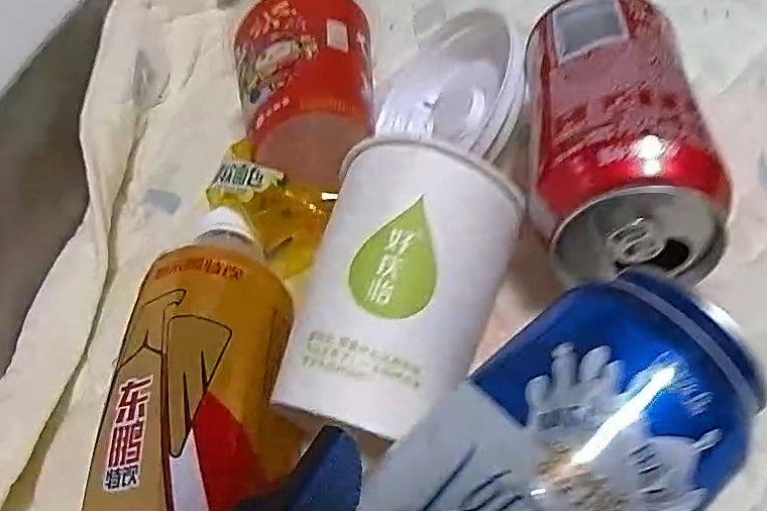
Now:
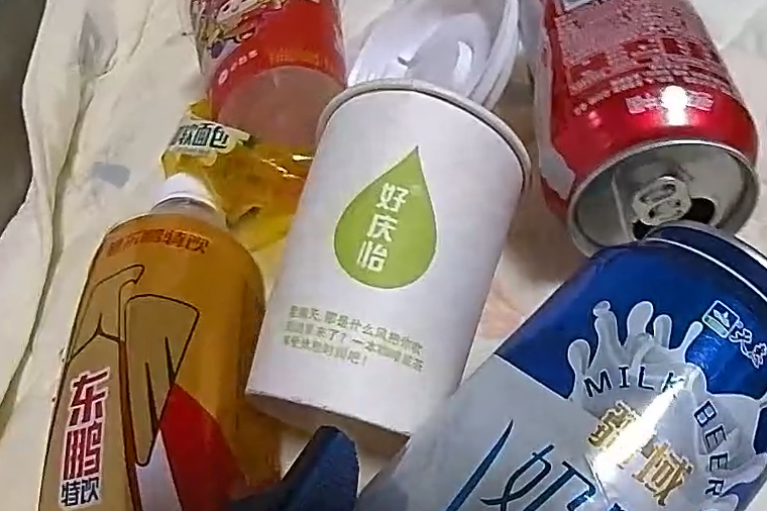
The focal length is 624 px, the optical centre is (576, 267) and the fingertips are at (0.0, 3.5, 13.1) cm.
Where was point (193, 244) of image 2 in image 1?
[229, 273]
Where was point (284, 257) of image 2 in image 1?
[306, 287]
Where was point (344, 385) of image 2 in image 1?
[352, 399]
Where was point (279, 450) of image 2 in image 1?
[294, 453]
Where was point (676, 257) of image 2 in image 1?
[633, 304]
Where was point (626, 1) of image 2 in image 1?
[610, 54]
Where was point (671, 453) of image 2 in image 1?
[608, 486]
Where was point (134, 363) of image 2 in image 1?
[174, 372]
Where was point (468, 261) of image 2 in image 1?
[465, 294]
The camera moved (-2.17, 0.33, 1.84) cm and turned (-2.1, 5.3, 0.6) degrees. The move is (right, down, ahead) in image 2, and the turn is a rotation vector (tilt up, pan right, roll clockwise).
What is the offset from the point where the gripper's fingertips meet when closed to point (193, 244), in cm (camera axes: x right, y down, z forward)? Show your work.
Same point in image 1: (229, 273)
Lens distortion: too large to triangulate
Depth ≈ 15.5 cm
Right of the camera ≈ -11.0 cm
Down from the camera ≈ -0.6 cm
Offset = (right, down, depth) − fingertips = (-11.0, -0.6, 15.5) − (0.0, 3.5, 13.1) = (-11.0, -4.1, 2.4) cm
Would closing now pinch that exact spot? no
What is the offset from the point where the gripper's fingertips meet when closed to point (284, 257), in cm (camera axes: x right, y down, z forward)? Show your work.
Same point in image 1: (306, 287)
Lens distortion: noticeable, but triangulation still works here
Corrected for the turn = (306, 287) rotated by (2.1, -5.3, -0.6) degrees = (235, 268)
Parallax in x = 235 − 284 = -49 px
Pixels from centre = 235 − 576 = -341 px
Depth = (focal length × move right − pixels from centre × move ahead) / parallax = (624 × (-2.17) − (-341) × 1.84) / (-49) = (-1354.08 − (-627.44)) / (-49) = -726.64 / (-49) = 14.8 cm
Right of the camera ≈ -7.5 cm
Down from the camera ≈ -0.3 cm
Offset = (right, down, depth) − fingertips = (-7.5, -0.3, 14.8) − (0.0, 3.5, 13.1) = (-7.5, -3.8, 1.7) cm
Would closing now pinch that exact spot? no
